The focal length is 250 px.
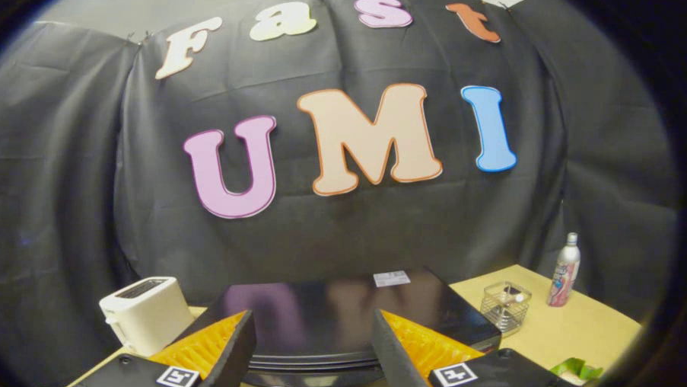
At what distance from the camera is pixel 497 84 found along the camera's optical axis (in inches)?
25.31

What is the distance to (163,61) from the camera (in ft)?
2.06

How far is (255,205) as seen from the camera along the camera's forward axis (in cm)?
64.2

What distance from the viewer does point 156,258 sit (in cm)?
63.0

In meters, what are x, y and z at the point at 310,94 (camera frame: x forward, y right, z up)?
(0.618, -0.081, 0.307)

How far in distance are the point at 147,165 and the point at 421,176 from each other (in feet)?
2.75

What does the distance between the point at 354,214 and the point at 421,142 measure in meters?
0.28

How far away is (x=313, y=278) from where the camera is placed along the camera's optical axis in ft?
2.13

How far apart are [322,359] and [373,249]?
49.1cm

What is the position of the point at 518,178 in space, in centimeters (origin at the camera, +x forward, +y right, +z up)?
(65.1, 55.8, 6.9)

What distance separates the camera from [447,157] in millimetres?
641

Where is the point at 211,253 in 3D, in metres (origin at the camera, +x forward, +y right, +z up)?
(0.642, -0.387, -0.197)

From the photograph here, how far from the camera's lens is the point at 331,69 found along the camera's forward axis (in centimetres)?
62.6

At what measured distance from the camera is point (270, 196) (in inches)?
25.20

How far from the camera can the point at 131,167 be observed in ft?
2.03

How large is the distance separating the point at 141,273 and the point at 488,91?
1363 mm

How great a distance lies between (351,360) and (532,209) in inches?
31.79

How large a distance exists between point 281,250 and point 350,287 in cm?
37.4
